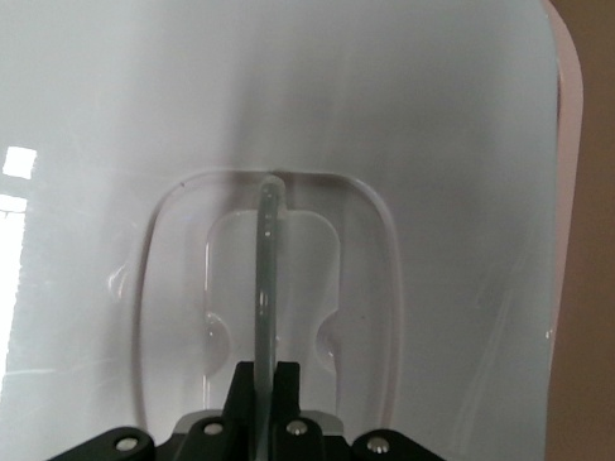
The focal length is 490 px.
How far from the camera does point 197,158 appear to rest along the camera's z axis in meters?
0.197

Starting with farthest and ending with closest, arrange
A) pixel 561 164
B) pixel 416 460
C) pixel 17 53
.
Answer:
1. pixel 561 164
2. pixel 17 53
3. pixel 416 460

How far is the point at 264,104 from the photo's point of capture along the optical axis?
0.196 m

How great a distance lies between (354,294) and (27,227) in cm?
13.2

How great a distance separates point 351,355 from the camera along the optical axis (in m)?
0.212

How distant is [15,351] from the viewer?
0.183 m

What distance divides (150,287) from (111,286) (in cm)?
1.5

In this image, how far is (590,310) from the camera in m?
0.406

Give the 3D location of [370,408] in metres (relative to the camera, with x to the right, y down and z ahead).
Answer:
(0.027, 0.076, 0.212)

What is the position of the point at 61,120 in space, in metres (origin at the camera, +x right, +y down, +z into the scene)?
(-0.094, -0.042, 0.182)

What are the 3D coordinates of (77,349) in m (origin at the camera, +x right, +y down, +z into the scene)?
(-0.090, 0.046, 0.191)

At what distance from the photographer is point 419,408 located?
0.695 feet

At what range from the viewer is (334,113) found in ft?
0.661

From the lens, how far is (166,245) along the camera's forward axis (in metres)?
0.197

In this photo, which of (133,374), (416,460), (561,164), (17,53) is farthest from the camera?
(561,164)

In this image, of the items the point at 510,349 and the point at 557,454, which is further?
the point at 557,454

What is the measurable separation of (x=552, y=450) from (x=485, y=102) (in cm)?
33.5

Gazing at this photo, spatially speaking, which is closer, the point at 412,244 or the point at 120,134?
the point at 120,134

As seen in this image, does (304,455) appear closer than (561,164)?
Yes

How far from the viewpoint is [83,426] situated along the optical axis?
0.623 feet

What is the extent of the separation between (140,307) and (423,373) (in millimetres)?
121

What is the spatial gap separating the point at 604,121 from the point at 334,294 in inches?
12.31

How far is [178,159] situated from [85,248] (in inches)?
1.98
